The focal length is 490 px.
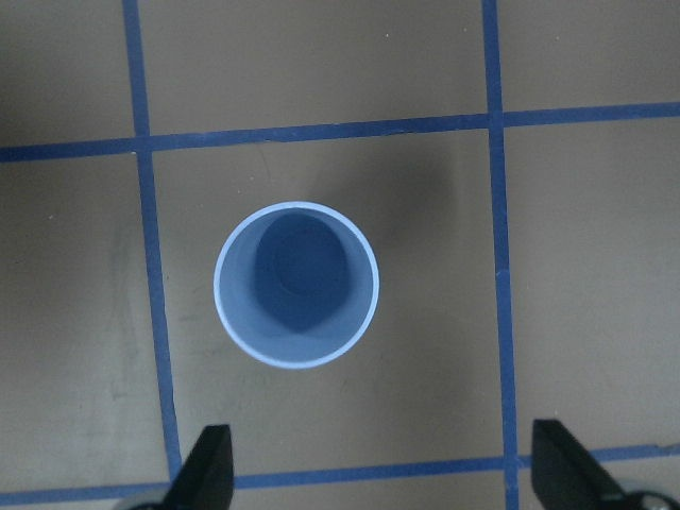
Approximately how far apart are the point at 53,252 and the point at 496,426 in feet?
1.069

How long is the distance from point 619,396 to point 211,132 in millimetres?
335

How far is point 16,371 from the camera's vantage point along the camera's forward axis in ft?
1.105

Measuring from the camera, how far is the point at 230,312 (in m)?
0.239

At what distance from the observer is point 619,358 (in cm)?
34.4

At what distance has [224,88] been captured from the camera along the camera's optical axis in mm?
322

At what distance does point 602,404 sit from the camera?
1.137 feet

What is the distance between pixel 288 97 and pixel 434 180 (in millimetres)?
111

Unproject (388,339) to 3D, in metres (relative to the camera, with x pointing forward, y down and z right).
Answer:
(0.339, 0.057, 0.032)

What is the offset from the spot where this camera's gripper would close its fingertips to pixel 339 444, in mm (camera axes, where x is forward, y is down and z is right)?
(184, 74, -14)

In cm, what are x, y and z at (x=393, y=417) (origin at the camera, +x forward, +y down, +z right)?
(34.4, 11.2, 3.6)

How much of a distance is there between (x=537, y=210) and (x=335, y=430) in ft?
0.672

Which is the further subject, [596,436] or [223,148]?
[596,436]

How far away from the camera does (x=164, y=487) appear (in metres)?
0.346

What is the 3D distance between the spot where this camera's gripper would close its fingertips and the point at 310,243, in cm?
18.7

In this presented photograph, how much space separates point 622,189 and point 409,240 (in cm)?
14.8

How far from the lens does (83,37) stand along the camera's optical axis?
0.317 m

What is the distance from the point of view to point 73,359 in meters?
0.337

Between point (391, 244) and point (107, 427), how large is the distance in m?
0.233

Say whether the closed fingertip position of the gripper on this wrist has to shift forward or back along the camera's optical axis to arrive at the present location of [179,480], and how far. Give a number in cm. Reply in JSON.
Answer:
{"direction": "back", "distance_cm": 4.5}

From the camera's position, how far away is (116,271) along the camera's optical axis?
1.089 ft

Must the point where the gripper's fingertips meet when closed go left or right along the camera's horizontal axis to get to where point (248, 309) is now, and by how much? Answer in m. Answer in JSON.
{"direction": "left", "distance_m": 0.062}

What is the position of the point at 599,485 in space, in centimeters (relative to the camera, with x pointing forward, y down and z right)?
(11.0, 5.1, 5.8)
